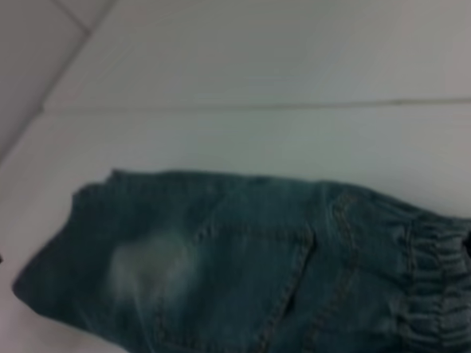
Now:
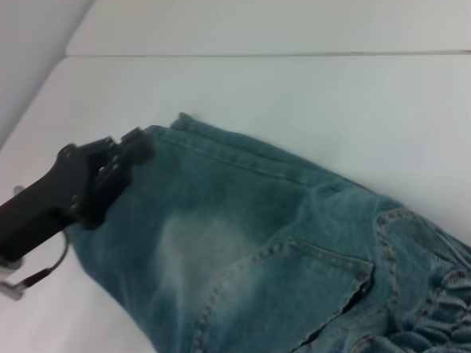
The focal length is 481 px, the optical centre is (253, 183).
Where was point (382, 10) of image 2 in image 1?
[325, 63]
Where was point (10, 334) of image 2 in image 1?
out of view
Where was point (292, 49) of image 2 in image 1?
[248, 98]
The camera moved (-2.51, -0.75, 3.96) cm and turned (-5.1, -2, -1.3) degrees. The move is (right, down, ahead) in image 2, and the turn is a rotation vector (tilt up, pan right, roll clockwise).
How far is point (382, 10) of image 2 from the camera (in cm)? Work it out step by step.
Match in image 1: (325, 63)
Lens distortion: small
Without the rotation = (325, 63) rotated by (5.1, 2, 1.3) degrees = (348, 17)
Disparity in x = 348 - 382 = -34 px
Pixels from centre = 348 - 253 = 95 px
Depth = (focal length · move right - pixels from centre · move ahead) / disparity = (481 · (-2.51) - 95 · 3.96) / (-34) = (-1207.31 - 376.2) / (-34) = -1583.51 / (-34) = 46.6 cm
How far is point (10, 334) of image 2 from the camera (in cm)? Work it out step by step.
Match in image 1: out of view, so can't triangulate
Depth ≈ 55.0 cm
